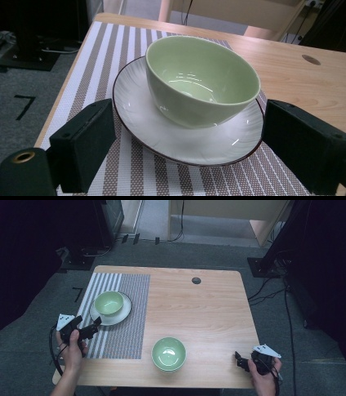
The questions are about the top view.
Q: I'd like to know the width of the green bowl at (202,79).
A: 627 mm
B: 360 mm
C: 206 mm
D: 118 mm
A: D
Q: Let me know the depth of the green bowl at (202,79).
A: 447 mm
B: 141 mm
C: 252 mm
A: C
